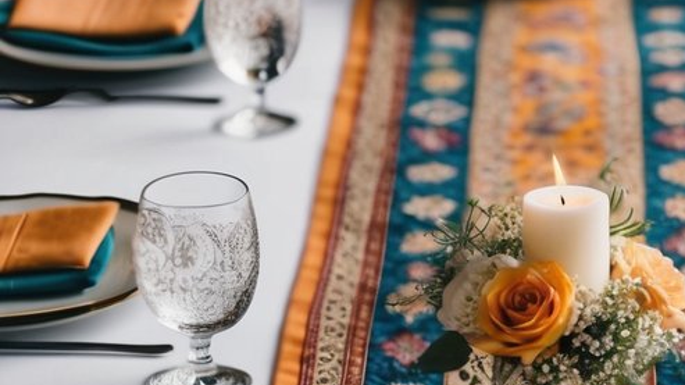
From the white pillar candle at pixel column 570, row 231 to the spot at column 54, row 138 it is 0.64 m.
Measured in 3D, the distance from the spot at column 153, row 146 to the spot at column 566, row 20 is 0.48 m.
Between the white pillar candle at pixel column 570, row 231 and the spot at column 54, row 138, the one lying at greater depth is the spot at column 54, row 138.
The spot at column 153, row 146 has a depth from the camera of 2.44 m.
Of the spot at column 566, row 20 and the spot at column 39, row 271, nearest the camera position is the spot at column 39, row 271.
